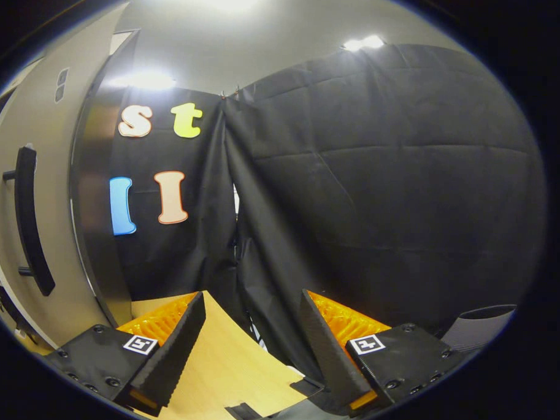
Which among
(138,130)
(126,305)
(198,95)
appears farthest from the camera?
(198,95)

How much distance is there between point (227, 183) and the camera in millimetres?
1059

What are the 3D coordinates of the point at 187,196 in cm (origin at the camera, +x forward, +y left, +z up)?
(99.7, 50.8, 8.8)

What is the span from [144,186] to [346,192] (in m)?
0.92

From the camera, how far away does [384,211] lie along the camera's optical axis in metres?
0.57

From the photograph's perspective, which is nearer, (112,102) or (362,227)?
(112,102)

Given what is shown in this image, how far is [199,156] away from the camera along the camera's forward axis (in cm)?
103.6

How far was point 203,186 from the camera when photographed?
1056 mm

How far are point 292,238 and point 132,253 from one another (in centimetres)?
78.5

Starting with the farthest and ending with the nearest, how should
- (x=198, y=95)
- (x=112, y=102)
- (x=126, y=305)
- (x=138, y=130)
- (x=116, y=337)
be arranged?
(x=198, y=95)
(x=138, y=130)
(x=126, y=305)
(x=112, y=102)
(x=116, y=337)

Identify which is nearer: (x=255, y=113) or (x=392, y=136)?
(x=392, y=136)

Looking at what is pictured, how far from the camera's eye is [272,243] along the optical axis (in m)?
0.86

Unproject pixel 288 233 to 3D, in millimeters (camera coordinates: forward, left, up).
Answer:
(837, -39, -117)

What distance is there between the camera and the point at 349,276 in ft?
2.20

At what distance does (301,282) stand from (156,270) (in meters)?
0.75

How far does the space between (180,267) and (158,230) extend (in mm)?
283

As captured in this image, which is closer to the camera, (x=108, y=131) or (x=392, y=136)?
(x=108, y=131)

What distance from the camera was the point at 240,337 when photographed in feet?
1.83

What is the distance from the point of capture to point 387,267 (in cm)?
57.7

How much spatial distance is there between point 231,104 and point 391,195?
107.9cm

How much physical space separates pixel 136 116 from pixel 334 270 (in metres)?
1.27

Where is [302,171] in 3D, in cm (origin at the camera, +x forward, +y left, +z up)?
(74.5, -8.8, 17.0)

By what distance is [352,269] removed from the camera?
0.66m
